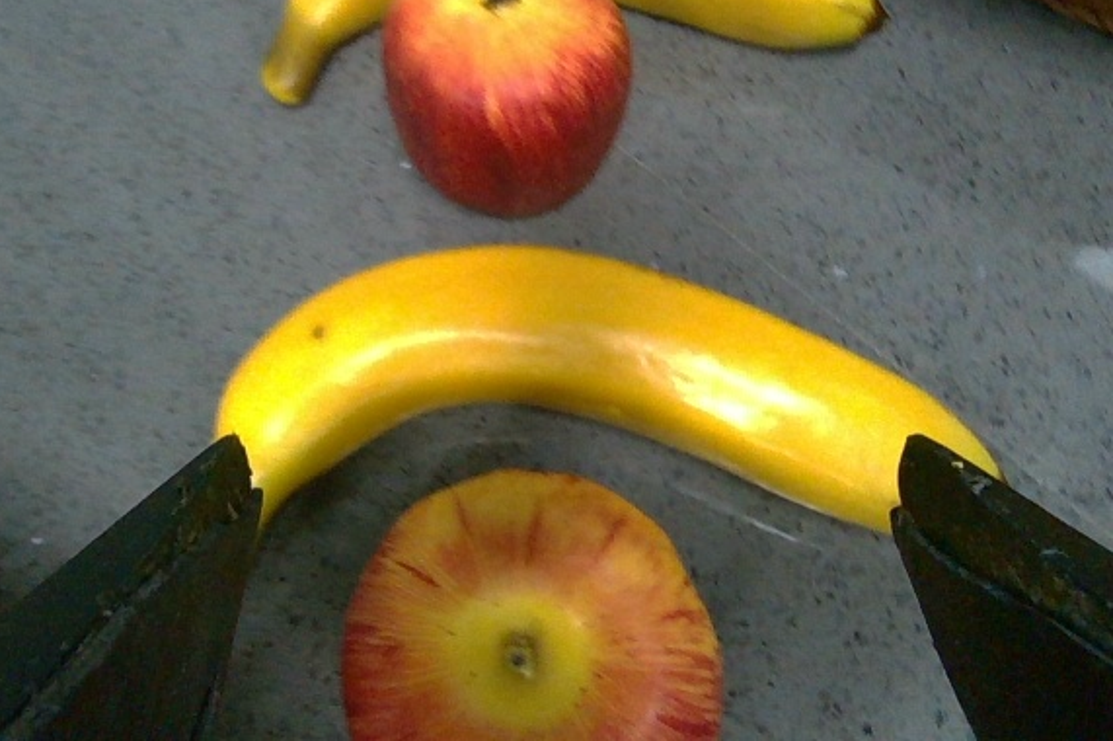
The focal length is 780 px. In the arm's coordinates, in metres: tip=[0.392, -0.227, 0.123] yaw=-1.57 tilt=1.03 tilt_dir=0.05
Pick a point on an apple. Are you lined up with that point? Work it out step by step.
Apple: pixel (525, 605)
Spot straight below the gripper: (552, 517)
Error right in the picture ~ -0.005 m
Error up in the picture ~ -0.015 m
Picture right, in the arm's axes = (cos(yaw), sin(yaw)) = (cos(-1.57), sin(-1.57)) = (0.001, -1.000)
Picture up, in the arm's axes = (-sin(yaw), cos(yaw)) = (1.000, 0.001)
Move = error right * picture right + error up * picture up = -0.005 * (0.001, -1.000) + (-0.015) * (1.000, 0.001) = (-0.015, 0.005) m
Target = tip + move = (0.392, -0.227) + (-0.015, 0.005) = (0.377, -0.222) m
Distance to move = sqrt((-0.015)**2 + 0.005**2) = 0.016 m
Lined up (within 0.02 m)? 0.016 < 0.02, so yes
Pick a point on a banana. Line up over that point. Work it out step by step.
Banana: pixel (616, 342)
Spot straight below the gripper: (552, 517)
Error right in the picture ~ 0.016 m
Error up in the picture ~ 0.044 m
Picture right, in the arm's axes = (cos(yaw), sin(yaw)) = (cos(-1.57), sin(-1.57)) = (0.001, -1.000)
Picture up, in the arm's axes = (-sin(yaw), cos(yaw)) = (1.000, 0.001)
Move = error right * picture right + error up * picture up = 0.016 * (0.001, -1.000) + 0.044 * (1.000, 0.001) = (0.044, -0.016) m
Target = tip + move = (0.392, -0.227) + (0.044, -0.016) = (0.436, -0.243) m
Distance to move = sqrt(0.044**2 + (-0.016)**2) = 0.047 m
Lined up before the move (within 0.02 m)? 0.047 >= 0.02, so no
